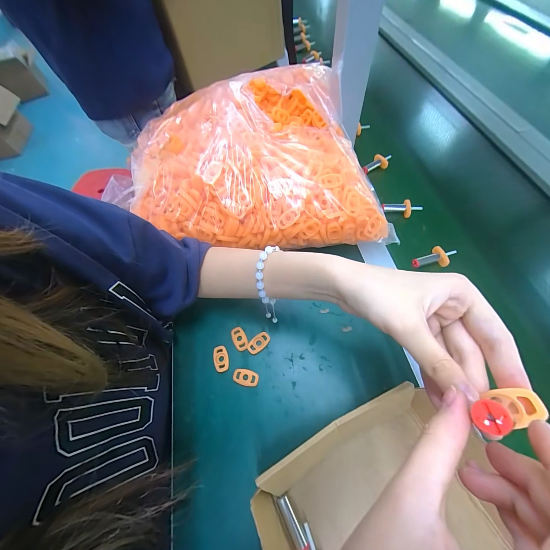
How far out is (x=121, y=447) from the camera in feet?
0.796

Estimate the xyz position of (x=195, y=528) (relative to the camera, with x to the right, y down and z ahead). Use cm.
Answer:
(-8.1, 25.9, 24.8)

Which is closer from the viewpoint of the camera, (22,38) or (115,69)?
(115,69)

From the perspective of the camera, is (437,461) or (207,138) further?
(207,138)

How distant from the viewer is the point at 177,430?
28.5 cm

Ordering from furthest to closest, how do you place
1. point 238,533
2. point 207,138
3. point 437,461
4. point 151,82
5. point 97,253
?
point 151,82
point 207,138
point 238,533
point 97,253
point 437,461

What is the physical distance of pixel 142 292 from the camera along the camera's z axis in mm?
262

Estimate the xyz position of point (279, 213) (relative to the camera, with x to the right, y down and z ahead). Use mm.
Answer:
(6, -81, 315)

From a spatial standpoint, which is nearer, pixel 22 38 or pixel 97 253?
pixel 97 253

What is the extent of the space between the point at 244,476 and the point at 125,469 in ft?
0.390

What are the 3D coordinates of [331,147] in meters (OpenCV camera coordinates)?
(0.079, -0.177, 0.333)

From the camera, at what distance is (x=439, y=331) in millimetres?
179

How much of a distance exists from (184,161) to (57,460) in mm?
310

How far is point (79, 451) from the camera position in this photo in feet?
0.613

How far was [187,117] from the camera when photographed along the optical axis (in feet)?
1.130

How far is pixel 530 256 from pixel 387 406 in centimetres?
94.5

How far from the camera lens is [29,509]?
147mm

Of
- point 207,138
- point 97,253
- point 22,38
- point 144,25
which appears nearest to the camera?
point 97,253

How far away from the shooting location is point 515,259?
32.64 inches

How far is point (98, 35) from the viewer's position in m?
0.421

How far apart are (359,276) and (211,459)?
0.260 metres

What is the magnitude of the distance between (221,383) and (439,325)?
254 millimetres

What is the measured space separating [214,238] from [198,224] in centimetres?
2.8
